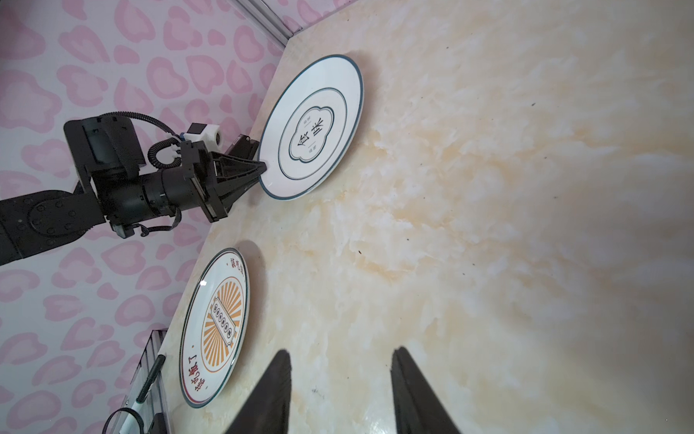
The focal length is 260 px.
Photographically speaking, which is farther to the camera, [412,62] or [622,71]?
[412,62]

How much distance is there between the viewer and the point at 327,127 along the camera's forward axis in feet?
1.163

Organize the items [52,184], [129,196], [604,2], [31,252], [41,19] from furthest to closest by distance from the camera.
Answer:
[52,184], [41,19], [129,196], [31,252], [604,2]

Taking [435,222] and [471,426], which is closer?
[471,426]

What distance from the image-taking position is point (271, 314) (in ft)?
1.043

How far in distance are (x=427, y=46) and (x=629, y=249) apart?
0.792 feet

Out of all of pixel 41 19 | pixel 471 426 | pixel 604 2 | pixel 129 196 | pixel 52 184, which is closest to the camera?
pixel 471 426

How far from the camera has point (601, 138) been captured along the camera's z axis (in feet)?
0.523

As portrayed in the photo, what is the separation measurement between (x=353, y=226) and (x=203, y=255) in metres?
0.410

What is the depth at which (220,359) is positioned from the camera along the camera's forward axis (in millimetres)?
354

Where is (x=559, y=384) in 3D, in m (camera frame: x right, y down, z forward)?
(0.111, 0.082, 0.140)

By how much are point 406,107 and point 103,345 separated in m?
0.745

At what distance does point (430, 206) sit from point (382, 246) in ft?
0.175

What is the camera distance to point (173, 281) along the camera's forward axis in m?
0.604

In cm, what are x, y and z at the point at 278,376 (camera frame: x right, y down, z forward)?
(-2.1, 4.5, 7.7)

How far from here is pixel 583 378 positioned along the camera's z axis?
13.5 centimetres

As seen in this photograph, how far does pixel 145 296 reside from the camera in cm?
57.3

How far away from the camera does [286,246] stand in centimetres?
34.2

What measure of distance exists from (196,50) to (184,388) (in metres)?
0.591

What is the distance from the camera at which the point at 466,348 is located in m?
0.172

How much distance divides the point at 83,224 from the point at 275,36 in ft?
1.772

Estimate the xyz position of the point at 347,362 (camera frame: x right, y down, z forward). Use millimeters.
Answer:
(0, 119, 227)
